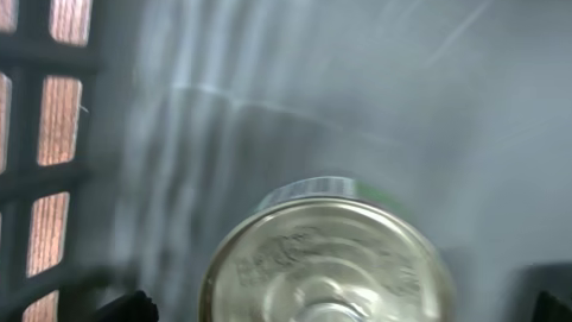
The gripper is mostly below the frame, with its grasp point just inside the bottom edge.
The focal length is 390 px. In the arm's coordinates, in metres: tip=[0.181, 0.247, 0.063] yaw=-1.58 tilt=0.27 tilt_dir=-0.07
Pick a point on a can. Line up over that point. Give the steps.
Can: pixel (325, 258)
Spot straight below the gripper: (339, 266)
Error right in the picture: about -0.005 m
Error up in the picture: about 0.002 m
Picture right, in the arm's axes = (cos(yaw), sin(yaw)) = (cos(-1.58), sin(-1.58)) = (-0.009, -1.000)
Picture up, in the arm's axes = (-sin(yaw), cos(yaw)) = (1.000, -0.009)
Move = error right * picture right + error up * picture up = -0.005 * (-0.009, -1.000) + 0.002 * (1.000, -0.009) = (0.002, 0.005) m
New position = tip + move = (0.181, 0.247) + (0.002, 0.005) = (0.183, 0.252) m
Length of the move = sqrt(0.002^2 + 0.005^2) = 0.005 m
Lined up before moving (within 0.02 m)? 0.005 < 0.02, so yes
